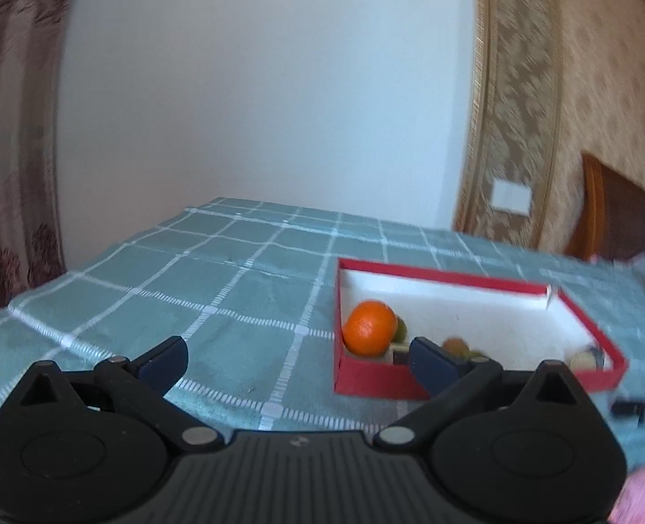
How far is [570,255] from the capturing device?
1084mm

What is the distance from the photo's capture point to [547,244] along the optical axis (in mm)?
1102

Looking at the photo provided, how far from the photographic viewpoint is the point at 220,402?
20.0 centimetres

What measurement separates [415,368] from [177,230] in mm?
470

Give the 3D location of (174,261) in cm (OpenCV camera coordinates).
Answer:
(-18.6, 0.0, 39.4)

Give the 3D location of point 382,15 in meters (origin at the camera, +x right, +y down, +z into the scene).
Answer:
(0.186, -0.708, 0.770)

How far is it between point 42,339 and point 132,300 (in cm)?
10.5

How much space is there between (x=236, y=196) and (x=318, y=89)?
1.228 ft

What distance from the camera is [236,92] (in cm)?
79.9

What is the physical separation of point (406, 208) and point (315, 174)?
0.968 feet

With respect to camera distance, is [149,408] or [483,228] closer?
[149,408]

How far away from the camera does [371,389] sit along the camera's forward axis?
22.3 centimetres

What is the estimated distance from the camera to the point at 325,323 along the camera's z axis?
0.32m

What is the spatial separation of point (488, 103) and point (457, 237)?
18.19 inches

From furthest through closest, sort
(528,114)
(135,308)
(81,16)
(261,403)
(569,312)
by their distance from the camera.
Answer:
(528,114), (81,16), (569,312), (135,308), (261,403)

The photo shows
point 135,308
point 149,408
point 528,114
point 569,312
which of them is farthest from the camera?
point 528,114

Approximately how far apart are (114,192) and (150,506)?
100.4cm

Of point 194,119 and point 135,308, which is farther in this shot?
point 194,119

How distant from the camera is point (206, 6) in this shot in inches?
27.13

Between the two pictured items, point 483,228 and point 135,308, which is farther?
point 483,228

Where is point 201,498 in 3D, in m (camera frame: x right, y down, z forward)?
(-0.019, 0.039, 0.042)

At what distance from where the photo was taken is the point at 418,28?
796 mm

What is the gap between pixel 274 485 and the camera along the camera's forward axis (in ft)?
0.16
